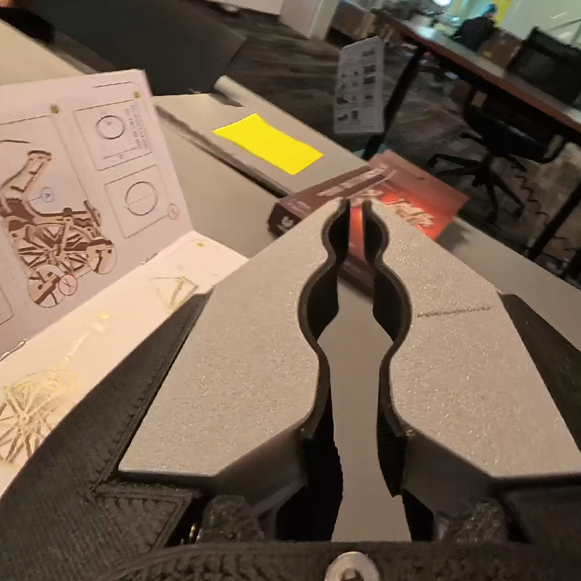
1. Give the depth of the yellow note at <267, 143> relative to the camera.
44 centimetres
2. In this picture, how far from the camera is pixel <213, 116>?
44 centimetres
3. Which of these is closer to the viewer: the spoked wooden wheel at <29, 414> or pixel <140, 168>?
the spoked wooden wheel at <29, 414>
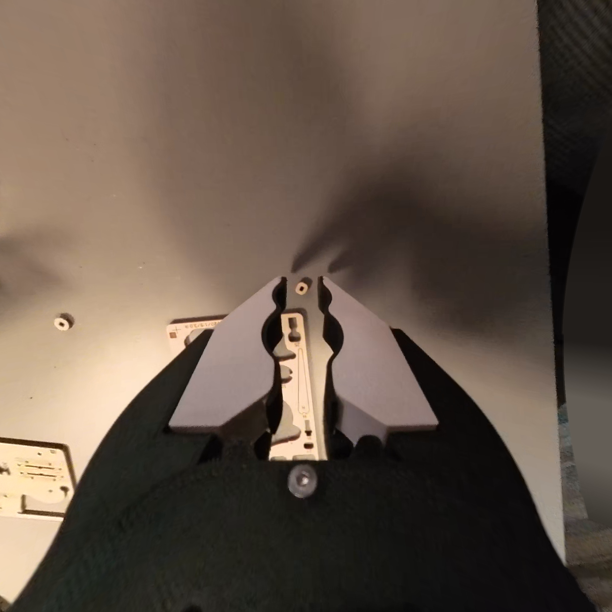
4. Give the depth of pixel <255, 100> relative to the camera.
13 centimetres
5. In this picture, how far from the camera is pixel <313, 229>?
15 centimetres
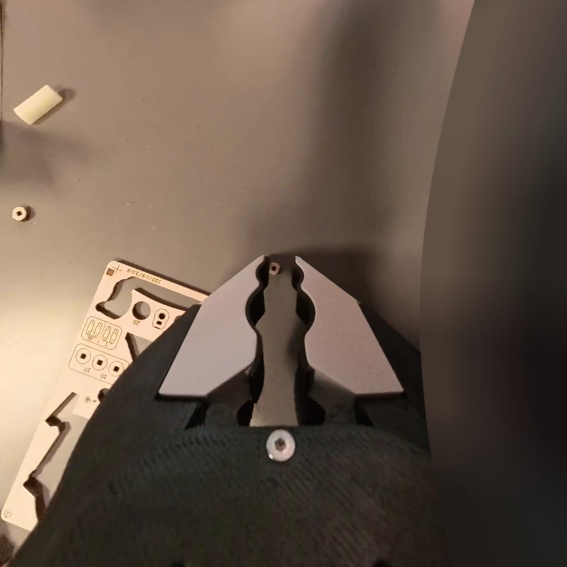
6. Give the depth of pixel <81, 461> relative to the camera.
5 centimetres
7. In this picture, how far from the camera is the pale block at <38, 104>?
15 centimetres
